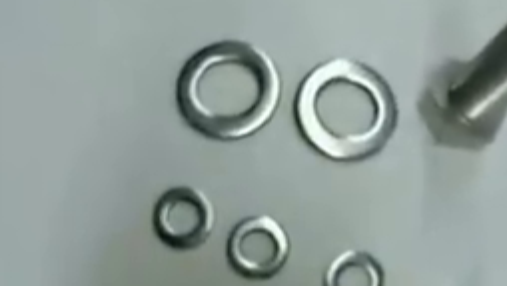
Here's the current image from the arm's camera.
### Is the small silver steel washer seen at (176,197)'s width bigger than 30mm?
nope

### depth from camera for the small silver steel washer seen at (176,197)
roughly 13.3cm

